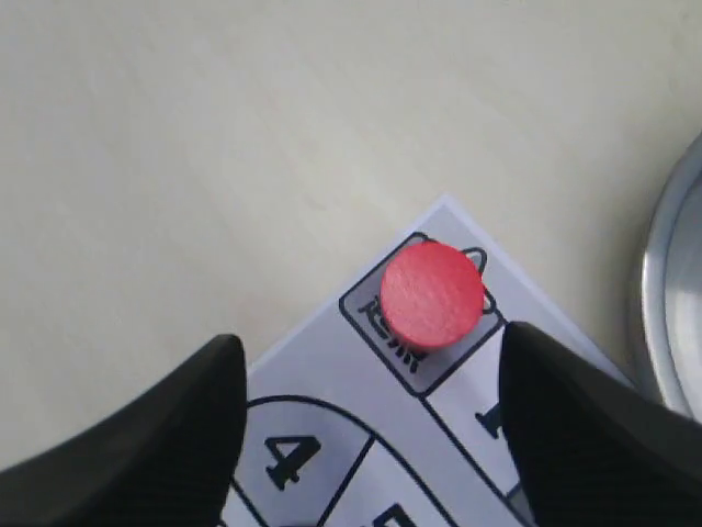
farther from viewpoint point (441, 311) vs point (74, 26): Point (74, 26).
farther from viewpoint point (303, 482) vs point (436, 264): Point (303, 482).
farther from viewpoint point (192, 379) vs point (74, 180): Point (74, 180).
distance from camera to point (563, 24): 0.251 m.
